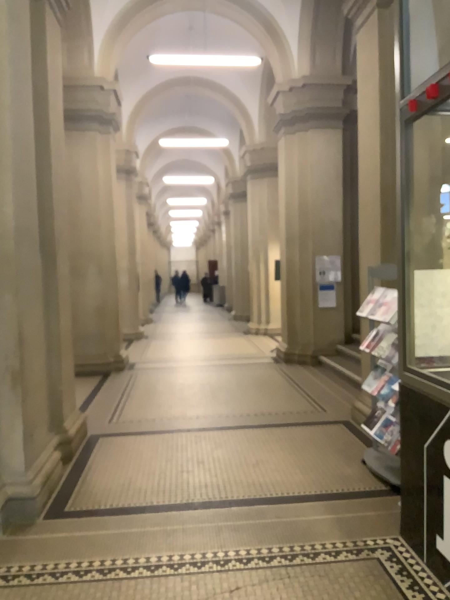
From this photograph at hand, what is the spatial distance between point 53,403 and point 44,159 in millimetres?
2061

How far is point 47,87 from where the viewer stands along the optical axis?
4359mm

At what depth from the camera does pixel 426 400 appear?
8.76ft

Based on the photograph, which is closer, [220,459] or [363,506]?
[363,506]

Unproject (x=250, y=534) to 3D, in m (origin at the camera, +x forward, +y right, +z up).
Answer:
(3.01, 0.16, -1.44)

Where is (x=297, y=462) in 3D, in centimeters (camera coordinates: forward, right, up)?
(408, 59, -136)

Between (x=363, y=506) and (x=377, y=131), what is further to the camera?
(x=377, y=131)

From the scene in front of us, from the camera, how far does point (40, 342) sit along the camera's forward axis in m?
3.67

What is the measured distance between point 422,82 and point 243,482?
10.6 feet

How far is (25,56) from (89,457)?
3.24 m

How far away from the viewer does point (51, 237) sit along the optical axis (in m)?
4.26

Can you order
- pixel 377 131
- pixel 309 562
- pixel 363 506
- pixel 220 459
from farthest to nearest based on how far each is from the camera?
pixel 377 131 > pixel 220 459 > pixel 363 506 > pixel 309 562

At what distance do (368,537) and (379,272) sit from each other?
2.06 metres

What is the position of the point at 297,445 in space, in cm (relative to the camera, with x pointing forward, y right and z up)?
(444, 65, -133)

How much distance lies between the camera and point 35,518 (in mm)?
3236

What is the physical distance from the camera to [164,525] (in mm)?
3146

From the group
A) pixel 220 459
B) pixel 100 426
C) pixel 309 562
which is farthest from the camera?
pixel 100 426

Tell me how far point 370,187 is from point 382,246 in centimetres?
58

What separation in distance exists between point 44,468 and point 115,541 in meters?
0.88

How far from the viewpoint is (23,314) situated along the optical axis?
3387 mm

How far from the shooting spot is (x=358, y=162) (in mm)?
4934

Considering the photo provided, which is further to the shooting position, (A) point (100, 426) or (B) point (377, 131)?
(A) point (100, 426)

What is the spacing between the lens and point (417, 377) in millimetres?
2760
